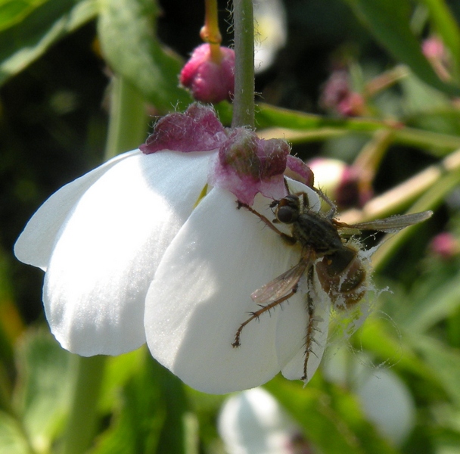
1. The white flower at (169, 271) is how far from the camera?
It's 5.2 centimeters away.
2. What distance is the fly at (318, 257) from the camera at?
Somewhere near 5.8 centimeters.
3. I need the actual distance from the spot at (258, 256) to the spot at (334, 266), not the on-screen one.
Close to 0.7 centimeters.
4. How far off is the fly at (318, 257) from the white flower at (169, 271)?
Estimated: 1.0 centimeters.
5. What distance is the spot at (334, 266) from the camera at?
Its depth is about 5.9 centimeters.
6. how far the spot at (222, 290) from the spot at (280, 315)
roughly 0.4 centimeters
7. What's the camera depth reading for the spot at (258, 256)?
Its depth is about 5.3 centimeters.
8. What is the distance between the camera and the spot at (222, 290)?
Estimated at 5.2 centimeters.
